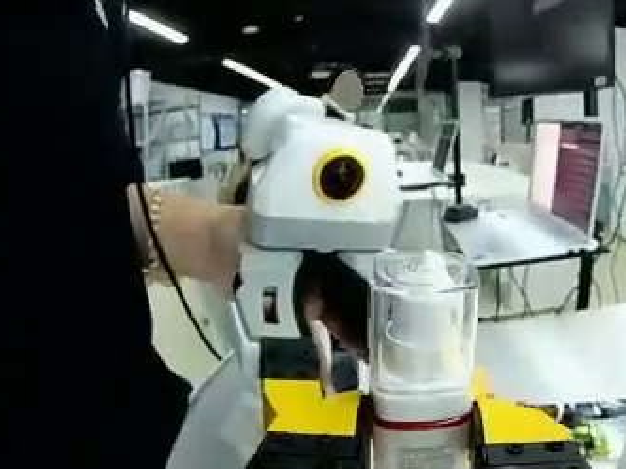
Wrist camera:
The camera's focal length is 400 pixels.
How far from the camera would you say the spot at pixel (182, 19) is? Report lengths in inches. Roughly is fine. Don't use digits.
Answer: One hundred sixty-four inches.
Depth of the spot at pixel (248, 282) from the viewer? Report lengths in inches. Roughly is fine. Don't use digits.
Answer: Eight inches.
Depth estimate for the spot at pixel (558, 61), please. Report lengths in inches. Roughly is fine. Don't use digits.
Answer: Twenty-three inches.
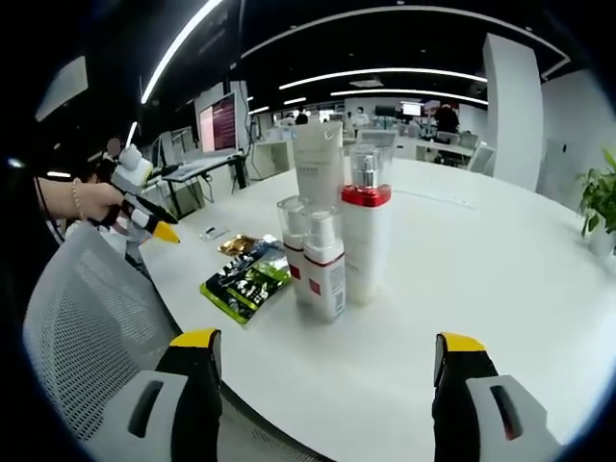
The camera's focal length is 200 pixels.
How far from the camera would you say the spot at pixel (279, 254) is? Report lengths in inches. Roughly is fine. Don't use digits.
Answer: Twelve inches.
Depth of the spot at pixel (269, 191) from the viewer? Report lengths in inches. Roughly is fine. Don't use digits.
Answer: Twenty-five inches.
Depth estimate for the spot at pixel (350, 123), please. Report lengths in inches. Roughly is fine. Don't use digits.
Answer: One hundred seventy-six inches.
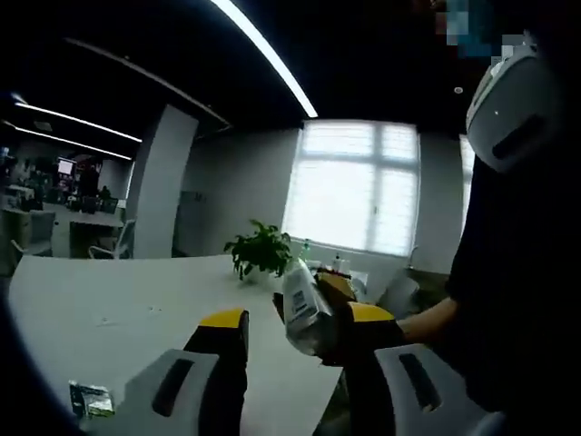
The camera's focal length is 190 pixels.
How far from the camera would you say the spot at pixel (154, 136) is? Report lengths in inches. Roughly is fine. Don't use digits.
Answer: Eighty-five inches.
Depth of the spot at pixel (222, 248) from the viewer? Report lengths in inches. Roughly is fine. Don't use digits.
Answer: One hundred nineteen inches.
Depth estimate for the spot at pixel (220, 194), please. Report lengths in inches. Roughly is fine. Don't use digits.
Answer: One hundred twenty-four inches.
